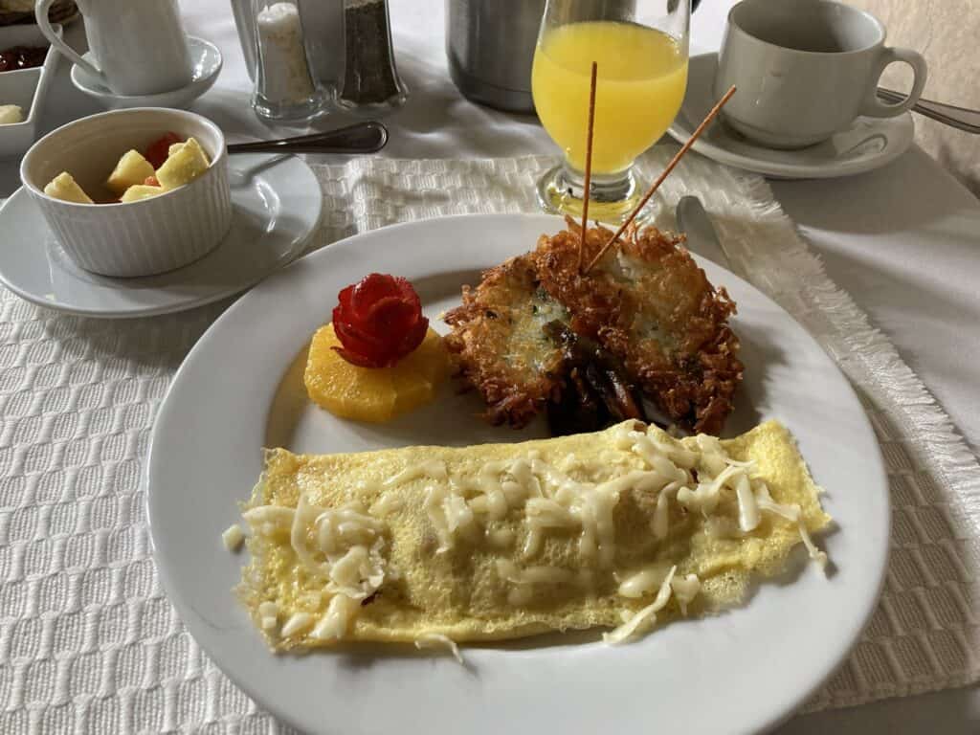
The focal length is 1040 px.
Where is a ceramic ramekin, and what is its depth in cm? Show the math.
Position in the image: (140, 219)
Edge pixels: (21, 167), (231, 217)
Apparent size = sqrt((231 - 21)**2 + (217 - 167)**2) = 216 px
Physical size ~ 10.1 cm
Distance from the camera = focal length * physical size / apparent size = 1040 * 10.1 / 216 = 48.6 cm
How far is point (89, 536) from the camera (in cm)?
40.2
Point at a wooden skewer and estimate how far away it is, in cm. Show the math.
Position in the image: (589, 160)
Edge pixels: (579, 272), (595, 62)
Apparent size = sqrt((595 - 579)**2 + (272 - 62)**2) = 211 px
Physical size ~ 9.2 cm
Distance from the camera = focal length * physical size / apparent size = 1040 * 9.2 / 211 = 45.3 cm
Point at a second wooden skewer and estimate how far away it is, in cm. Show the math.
Position in the image: (660, 178)
Edge pixels: (586, 273), (733, 86)
Apparent size = sqrt((733 - 586)**2 + (273 - 86)**2) = 238 px
Physical size ~ 10.2 cm
Distance from the camera = focal length * physical size / apparent size = 1040 * 10.2 / 238 = 44.6 cm
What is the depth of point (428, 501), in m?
0.39
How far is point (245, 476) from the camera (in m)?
0.40
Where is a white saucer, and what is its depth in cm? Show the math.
Position in the image: (797, 163)
Edge pixels: (678, 118), (897, 157)
Apparent size = sqrt((897 - 678)**2 + (157 - 118)**2) = 222 px
Physical size ~ 12.4 cm
Distance from the camera = focal length * physical size / apparent size = 1040 * 12.4 / 222 = 58.1 cm
